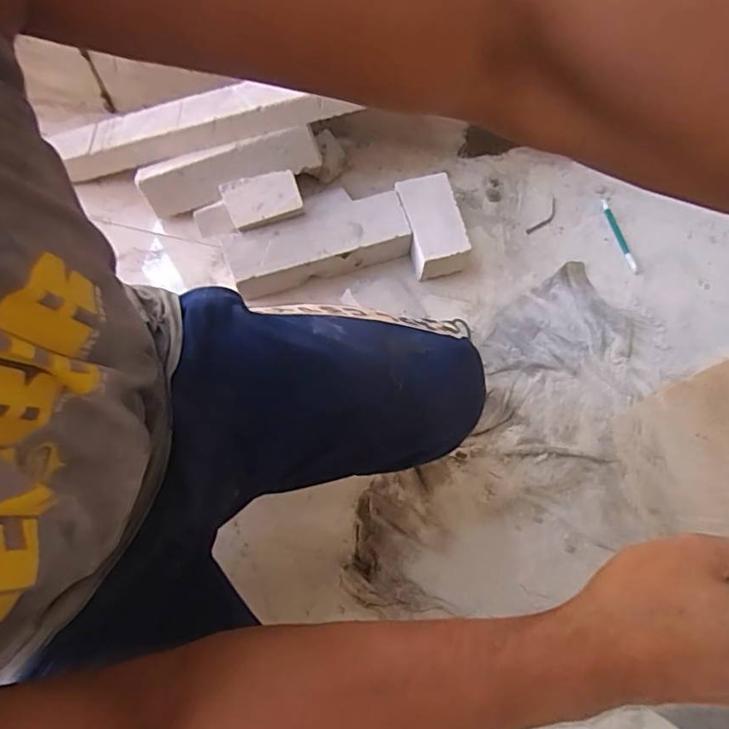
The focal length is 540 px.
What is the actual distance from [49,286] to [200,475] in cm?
36.6

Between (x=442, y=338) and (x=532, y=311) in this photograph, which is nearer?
(x=442, y=338)

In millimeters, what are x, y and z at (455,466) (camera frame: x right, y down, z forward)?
(138, 154, 818)

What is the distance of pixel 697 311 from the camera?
0.925 meters

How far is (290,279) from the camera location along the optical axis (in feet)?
2.924

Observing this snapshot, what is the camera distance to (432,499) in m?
0.804

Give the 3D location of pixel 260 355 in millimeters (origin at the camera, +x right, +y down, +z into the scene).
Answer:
(-109, -9, 575)

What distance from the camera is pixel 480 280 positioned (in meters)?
0.938

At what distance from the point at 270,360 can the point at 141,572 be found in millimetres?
239

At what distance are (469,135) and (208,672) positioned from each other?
92.3 centimetres

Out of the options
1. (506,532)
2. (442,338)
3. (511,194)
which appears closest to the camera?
(442,338)

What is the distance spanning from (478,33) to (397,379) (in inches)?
15.63

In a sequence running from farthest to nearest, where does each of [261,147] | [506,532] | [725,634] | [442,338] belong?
[261,147] > [506,532] > [442,338] > [725,634]

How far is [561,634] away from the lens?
0.256 metres

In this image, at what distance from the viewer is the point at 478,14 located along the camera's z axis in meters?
0.208

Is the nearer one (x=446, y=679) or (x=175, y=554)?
(x=446, y=679)

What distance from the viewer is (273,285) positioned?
2.908 feet

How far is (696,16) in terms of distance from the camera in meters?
0.208

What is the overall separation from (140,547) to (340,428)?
22.7 cm

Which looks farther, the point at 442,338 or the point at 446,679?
the point at 442,338

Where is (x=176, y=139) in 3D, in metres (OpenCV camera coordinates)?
(-0.302, -0.363, 0.885)

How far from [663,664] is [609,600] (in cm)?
3.3

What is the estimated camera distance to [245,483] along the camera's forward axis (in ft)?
1.896
